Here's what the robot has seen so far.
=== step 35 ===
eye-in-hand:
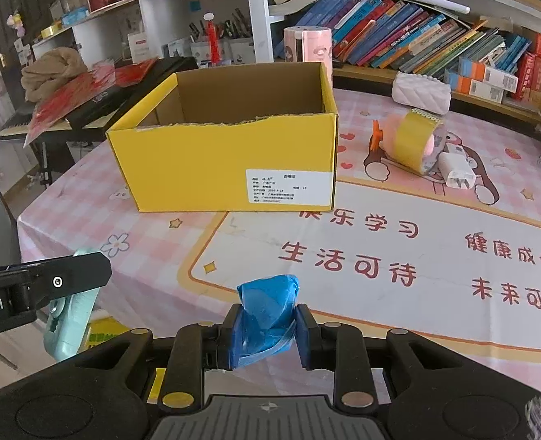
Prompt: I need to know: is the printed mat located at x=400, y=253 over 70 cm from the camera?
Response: nope

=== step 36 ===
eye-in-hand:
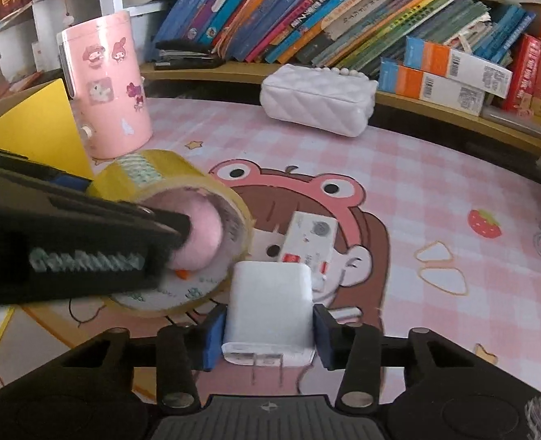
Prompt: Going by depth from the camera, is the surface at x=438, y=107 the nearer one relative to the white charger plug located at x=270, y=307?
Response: nope

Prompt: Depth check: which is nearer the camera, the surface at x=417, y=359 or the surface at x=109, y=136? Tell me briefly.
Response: Closer: the surface at x=417, y=359

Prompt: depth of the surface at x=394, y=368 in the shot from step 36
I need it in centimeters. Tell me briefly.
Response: It's 13.9 cm away.

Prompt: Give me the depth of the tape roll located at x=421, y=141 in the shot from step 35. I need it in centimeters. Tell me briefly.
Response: Looks like 33.9 cm.

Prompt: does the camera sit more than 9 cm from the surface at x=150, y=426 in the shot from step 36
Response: nope

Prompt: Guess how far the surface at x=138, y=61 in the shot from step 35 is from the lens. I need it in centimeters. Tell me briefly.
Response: Somewhere near 89.7 cm.

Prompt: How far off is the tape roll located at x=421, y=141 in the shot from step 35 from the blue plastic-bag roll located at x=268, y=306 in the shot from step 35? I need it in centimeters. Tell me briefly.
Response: 31.1 cm or so.

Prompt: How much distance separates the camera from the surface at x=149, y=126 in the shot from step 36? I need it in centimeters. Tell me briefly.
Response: Depth: 33.6 cm.

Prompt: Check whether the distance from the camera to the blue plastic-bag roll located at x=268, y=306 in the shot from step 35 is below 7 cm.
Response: nope

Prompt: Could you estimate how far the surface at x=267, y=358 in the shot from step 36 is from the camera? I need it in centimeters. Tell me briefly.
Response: Around 12.5 cm.

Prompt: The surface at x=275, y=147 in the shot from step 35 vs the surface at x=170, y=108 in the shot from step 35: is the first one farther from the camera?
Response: nope

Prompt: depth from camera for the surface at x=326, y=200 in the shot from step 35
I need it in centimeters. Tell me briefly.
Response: I'd estimate 32.7 cm.

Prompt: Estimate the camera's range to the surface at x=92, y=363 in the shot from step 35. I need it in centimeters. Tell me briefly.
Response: About 6.7 cm from the camera.

